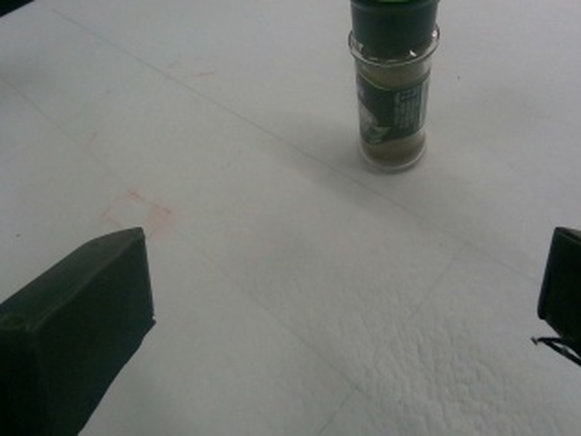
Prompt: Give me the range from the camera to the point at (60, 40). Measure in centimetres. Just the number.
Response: 40.6

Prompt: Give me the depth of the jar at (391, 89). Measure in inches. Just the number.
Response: 7.4

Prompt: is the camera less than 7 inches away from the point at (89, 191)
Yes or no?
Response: no

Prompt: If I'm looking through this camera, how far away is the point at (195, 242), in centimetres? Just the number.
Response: 23.6

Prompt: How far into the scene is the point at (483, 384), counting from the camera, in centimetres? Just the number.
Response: 16.5

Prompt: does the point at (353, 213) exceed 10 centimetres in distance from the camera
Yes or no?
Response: yes

